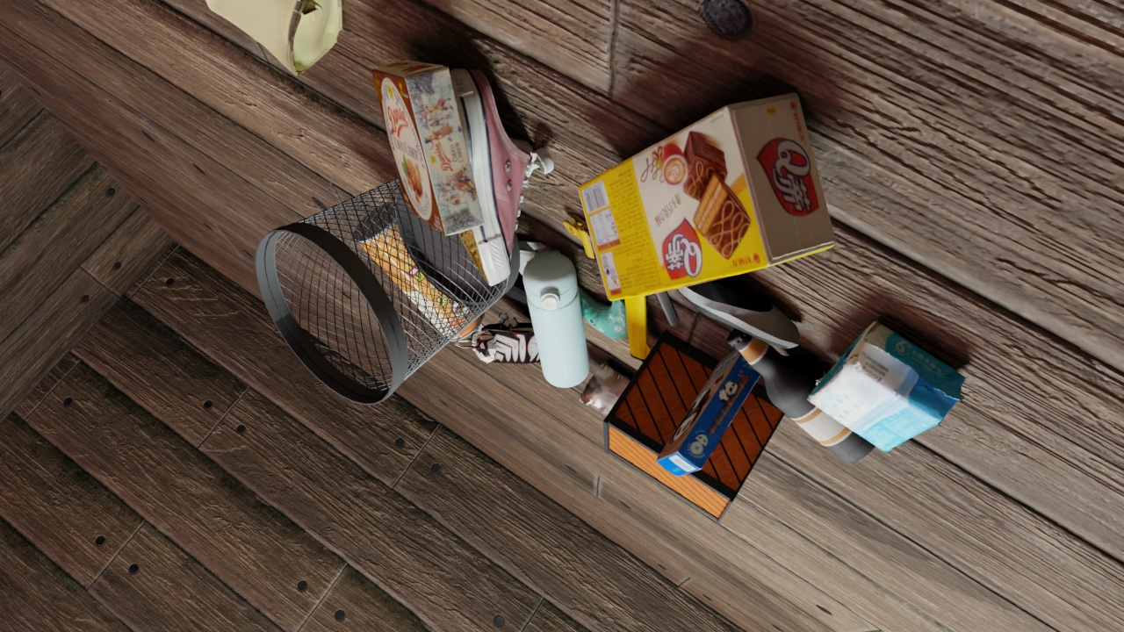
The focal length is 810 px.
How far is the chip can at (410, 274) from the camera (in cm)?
115.2
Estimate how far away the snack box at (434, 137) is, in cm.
76.2
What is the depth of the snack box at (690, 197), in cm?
62.5
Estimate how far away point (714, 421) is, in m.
0.872
